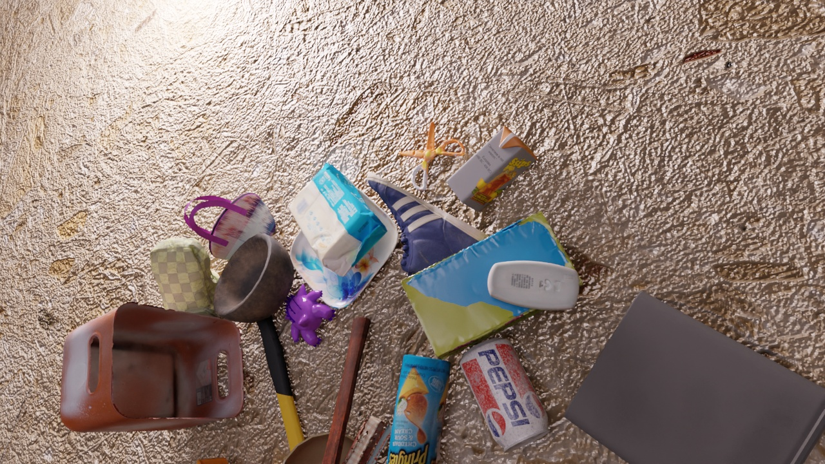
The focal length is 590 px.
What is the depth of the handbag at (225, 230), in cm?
107.9
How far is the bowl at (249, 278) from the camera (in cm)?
104.6
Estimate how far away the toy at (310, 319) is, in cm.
101.2
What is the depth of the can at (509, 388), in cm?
80.2
